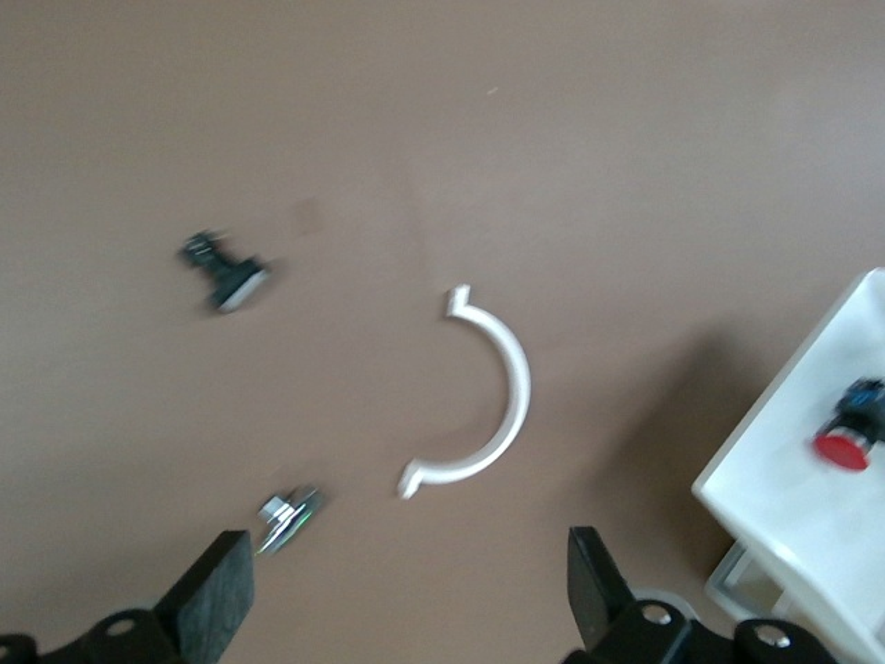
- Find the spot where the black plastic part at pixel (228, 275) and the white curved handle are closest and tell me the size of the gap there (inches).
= 6.3
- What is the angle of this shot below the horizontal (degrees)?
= 75
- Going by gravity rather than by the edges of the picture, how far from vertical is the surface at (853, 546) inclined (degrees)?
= 73
